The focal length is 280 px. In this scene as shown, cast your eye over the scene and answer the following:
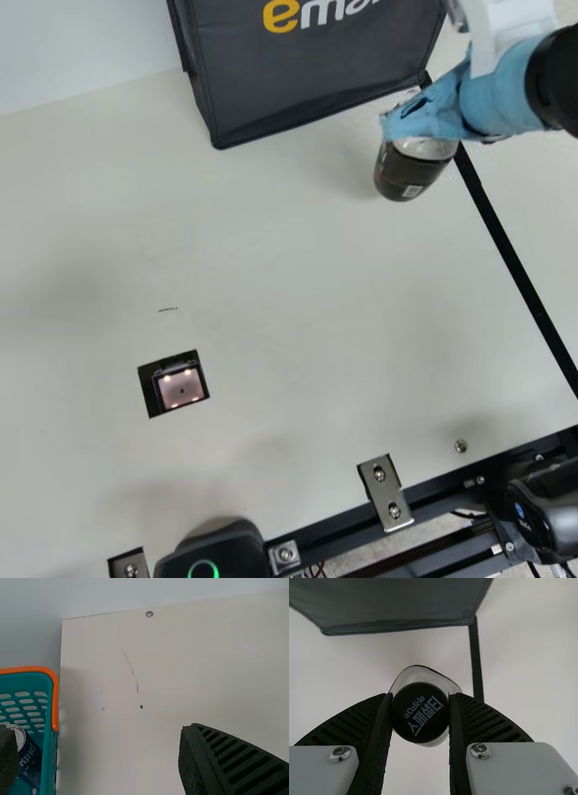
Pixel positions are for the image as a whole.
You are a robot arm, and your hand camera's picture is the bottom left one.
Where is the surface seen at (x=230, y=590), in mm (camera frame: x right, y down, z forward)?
(161, -179, 553)

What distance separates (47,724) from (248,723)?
0.274 metres

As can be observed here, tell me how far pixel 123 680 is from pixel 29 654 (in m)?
0.272

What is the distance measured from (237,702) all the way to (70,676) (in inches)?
10.51

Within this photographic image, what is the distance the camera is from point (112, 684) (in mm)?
450

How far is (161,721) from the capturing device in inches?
16.10

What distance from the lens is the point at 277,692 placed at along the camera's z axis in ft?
1.420

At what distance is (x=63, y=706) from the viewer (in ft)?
1.405

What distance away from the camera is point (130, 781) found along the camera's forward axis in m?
0.357

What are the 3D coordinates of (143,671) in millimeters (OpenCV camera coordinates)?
(-2, -25, 463)

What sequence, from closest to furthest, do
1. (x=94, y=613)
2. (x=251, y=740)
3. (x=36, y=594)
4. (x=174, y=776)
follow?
(x=174, y=776)
(x=251, y=740)
(x=36, y=594)
(x=94, y=613)

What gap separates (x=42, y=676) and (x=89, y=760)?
0.469 ft

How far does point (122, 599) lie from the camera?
0.530 meters

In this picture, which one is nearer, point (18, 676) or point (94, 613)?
point (18, 676)

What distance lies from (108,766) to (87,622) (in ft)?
0.957

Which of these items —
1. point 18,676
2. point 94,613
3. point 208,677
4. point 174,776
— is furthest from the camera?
point 94,613

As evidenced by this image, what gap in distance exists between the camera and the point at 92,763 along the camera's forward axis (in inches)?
14.65

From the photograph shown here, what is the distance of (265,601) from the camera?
551 millimetres

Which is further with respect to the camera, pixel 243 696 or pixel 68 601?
pixel 68 601

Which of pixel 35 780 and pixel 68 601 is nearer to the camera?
pixel 35 780

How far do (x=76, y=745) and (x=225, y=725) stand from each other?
0.213 m

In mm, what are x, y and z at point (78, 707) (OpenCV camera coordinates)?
(-102, 33, 426)

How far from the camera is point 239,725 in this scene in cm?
40.2
